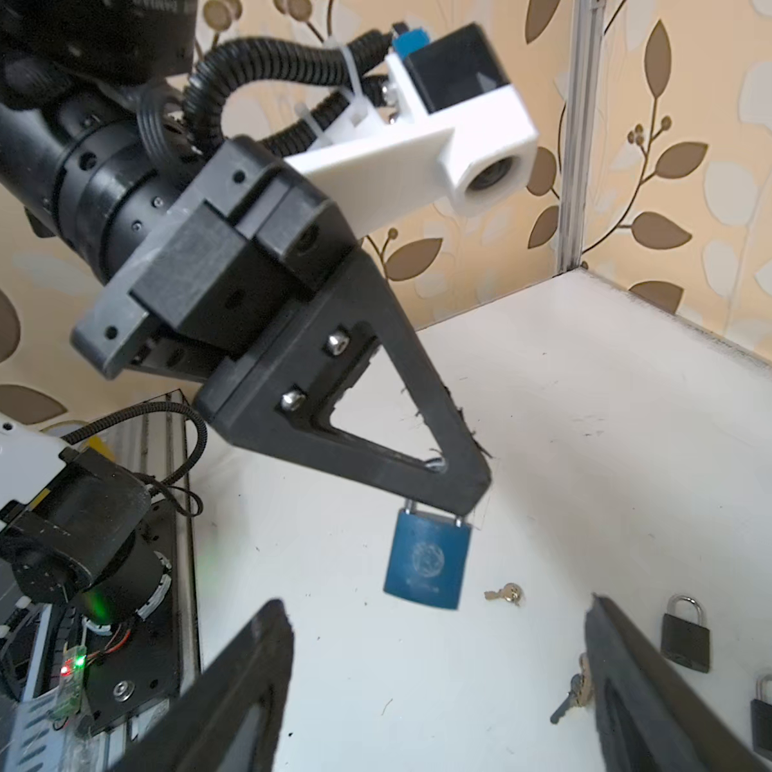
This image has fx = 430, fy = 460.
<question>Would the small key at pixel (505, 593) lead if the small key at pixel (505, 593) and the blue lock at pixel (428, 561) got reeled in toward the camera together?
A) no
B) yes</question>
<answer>A)</answer>
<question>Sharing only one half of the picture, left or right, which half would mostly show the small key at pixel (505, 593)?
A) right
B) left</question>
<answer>A)</answer>
